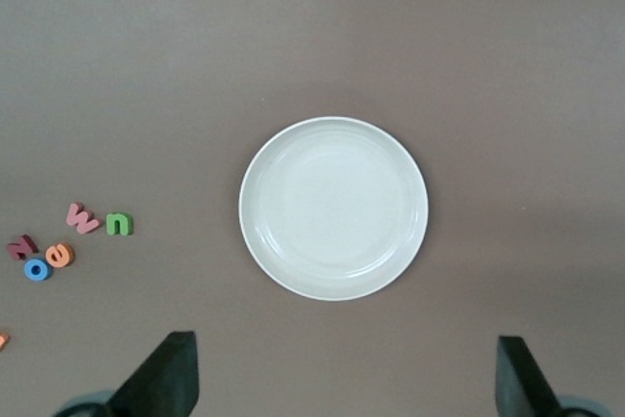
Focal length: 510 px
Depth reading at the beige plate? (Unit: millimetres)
555 mm.

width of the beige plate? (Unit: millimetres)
200 mm.

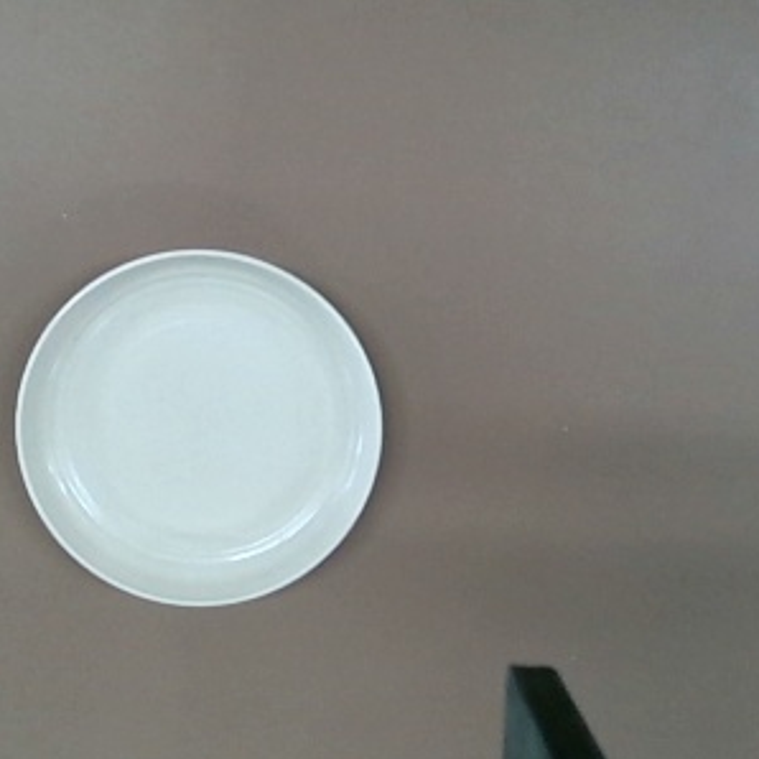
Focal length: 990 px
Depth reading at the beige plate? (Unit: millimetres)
556 mm.

